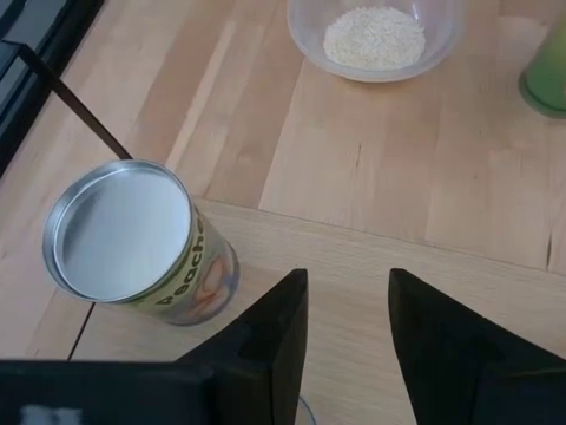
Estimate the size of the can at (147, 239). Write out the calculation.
Real span ≈ 10.7 cm
Edges: (51, 213), (237, 263)
Apparent span = sqrt((237 - 51)^2 + (263 - 213)^2) = 193 px
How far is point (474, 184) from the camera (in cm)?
32.7
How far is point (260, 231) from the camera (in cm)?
27.1
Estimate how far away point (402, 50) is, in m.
0.366
